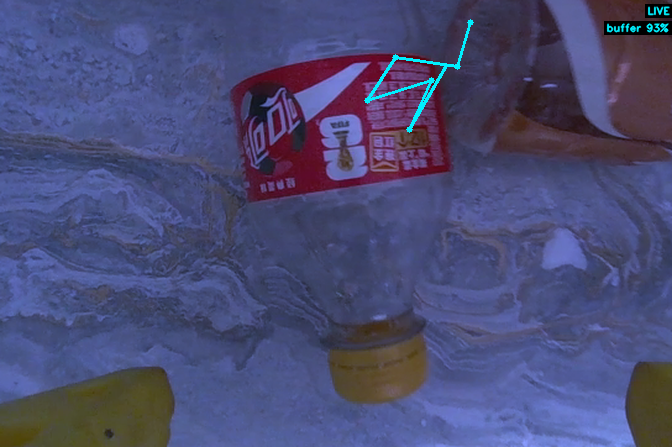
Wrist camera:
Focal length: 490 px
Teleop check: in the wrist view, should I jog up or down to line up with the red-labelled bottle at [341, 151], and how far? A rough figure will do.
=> 3 cm up
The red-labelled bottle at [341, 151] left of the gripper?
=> Yes
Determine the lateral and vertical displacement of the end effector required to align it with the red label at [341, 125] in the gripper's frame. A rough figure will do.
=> 1 cm to the left, 4 cm up
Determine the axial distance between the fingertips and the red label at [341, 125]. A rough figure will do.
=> 5 cm
